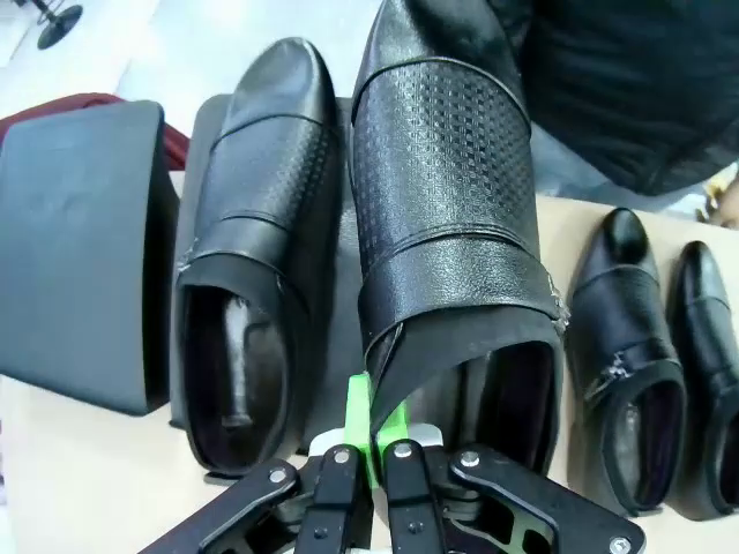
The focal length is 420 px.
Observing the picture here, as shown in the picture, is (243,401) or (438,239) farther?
(243,401)

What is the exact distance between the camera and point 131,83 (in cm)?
152.7

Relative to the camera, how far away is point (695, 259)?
0.33 m

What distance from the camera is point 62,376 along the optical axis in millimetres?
288

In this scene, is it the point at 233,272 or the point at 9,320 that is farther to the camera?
the point at 9,320

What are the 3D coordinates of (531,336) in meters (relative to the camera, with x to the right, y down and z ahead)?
(0.046, 0.015, 0.113)

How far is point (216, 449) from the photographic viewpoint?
0.644 feet

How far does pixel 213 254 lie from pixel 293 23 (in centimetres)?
172.5

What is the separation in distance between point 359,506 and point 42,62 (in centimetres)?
281.5

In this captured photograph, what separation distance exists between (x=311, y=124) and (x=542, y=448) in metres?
0.20

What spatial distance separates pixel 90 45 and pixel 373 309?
2.49 metres

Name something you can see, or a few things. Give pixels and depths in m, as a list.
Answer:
- black patterned shoe (445, 196): 0.131 m

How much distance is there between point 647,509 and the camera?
0.23 m

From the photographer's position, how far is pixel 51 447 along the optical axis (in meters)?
0.34

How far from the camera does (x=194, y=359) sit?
199 millimetres

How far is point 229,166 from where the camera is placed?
22.2 cm

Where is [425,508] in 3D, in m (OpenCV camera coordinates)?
(0.012, 0.049, 0.081)

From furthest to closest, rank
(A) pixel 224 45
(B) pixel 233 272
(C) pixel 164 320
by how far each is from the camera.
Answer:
(A) pixel 224 45
(C) pixel 164 320
(B) pixel 233 272
